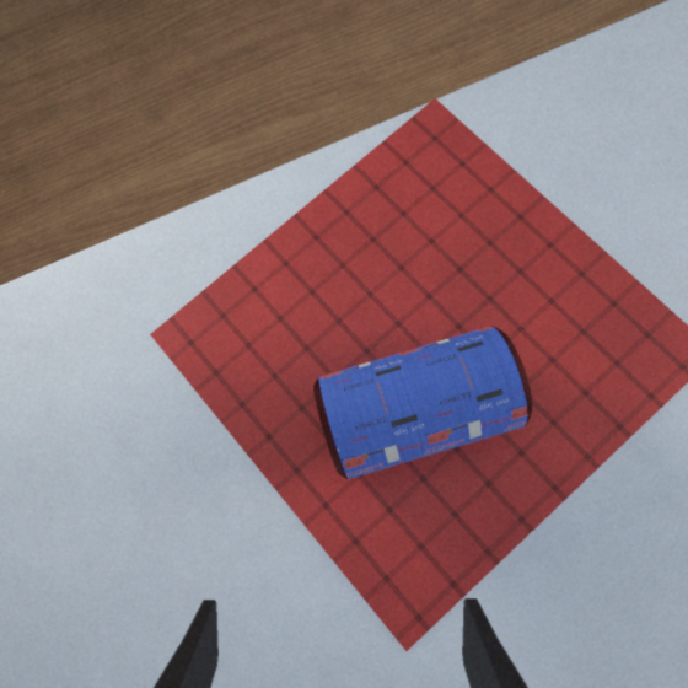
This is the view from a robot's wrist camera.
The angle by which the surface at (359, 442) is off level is 29°.
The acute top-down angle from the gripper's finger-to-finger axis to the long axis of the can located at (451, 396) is 16°.
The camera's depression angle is 76°.
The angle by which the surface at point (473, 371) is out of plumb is 83°.
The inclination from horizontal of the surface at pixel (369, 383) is 28°.
